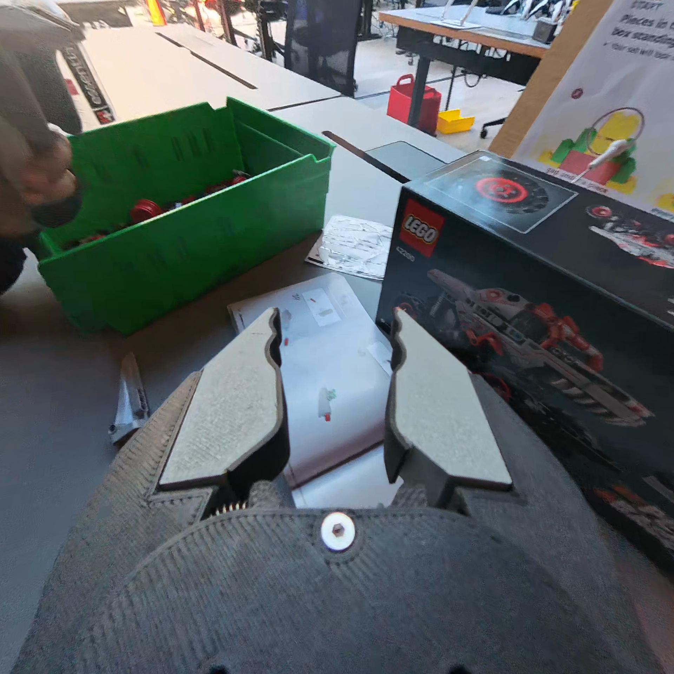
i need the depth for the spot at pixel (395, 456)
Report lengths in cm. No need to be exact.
7 cm

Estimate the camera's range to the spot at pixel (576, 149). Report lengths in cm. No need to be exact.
22 cm

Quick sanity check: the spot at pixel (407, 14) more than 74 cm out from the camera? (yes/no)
Yes

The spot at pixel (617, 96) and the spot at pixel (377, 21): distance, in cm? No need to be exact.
686 cm

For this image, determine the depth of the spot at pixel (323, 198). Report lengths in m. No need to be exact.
0.34 m

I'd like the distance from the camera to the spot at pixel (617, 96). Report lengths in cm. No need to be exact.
20 cm

